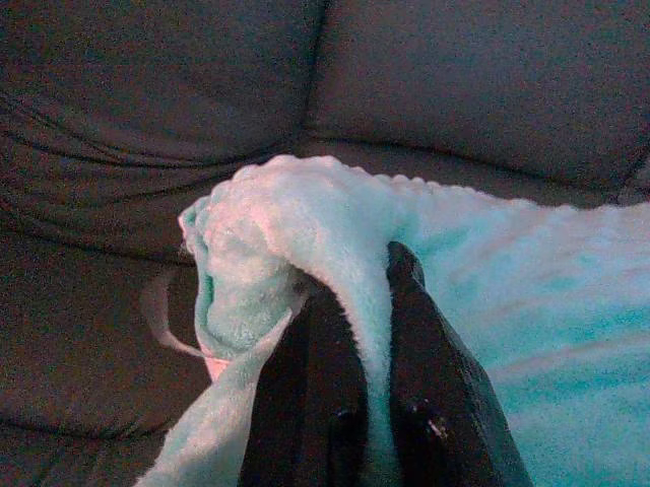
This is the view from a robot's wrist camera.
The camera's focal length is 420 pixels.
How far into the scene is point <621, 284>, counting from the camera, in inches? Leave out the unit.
4.6
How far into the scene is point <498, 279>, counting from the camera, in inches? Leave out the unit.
4.7
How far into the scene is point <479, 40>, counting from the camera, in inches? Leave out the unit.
21.4
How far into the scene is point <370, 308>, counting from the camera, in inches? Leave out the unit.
2.7
